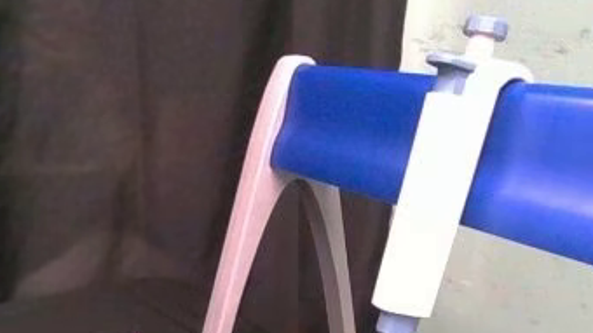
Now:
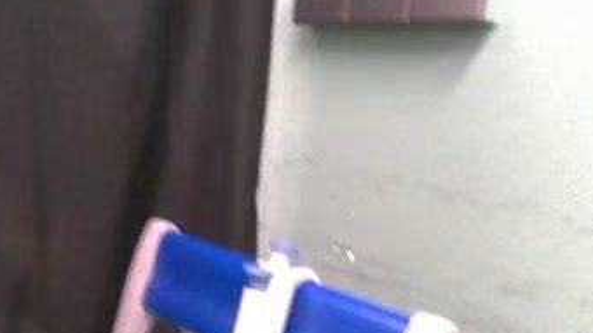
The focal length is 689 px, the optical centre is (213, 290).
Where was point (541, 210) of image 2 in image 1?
out of view
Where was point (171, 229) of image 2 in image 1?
[306, 63]
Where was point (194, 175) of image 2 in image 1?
[322, 54]
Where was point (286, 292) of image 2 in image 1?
[489, 96]
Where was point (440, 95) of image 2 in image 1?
out of view
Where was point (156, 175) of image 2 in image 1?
[277, 56]
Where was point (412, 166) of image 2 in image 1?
out of view
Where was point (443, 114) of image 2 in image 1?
out of view
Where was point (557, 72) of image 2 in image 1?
out of view
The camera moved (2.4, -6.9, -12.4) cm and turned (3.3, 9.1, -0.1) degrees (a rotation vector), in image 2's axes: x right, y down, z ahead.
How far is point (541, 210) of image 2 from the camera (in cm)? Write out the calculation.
Same point in image 1: out of view, so can't triangulate
Depth ≈ 71.8 cm
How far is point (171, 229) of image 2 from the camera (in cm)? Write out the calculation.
Same point in image 1: (306, 63)
Lens distortion: small
Corrected for the turn = (306, 63) rotated by (-3.3, -9.1, 0.1) degrees = (196, 108)
Shift in y = 108 - 229 = -121 px
Pixels from centre = 108 - 290 = -182 px
Depth = (focal length × move down - pixels from centre × move ahead) / shift = (689 × (-6.9) - (-182) × (-12.4)) / (-121) = (-4754.1 - 2256.8) / (-121) = -7010.9 / (-121) = 57.9 cm
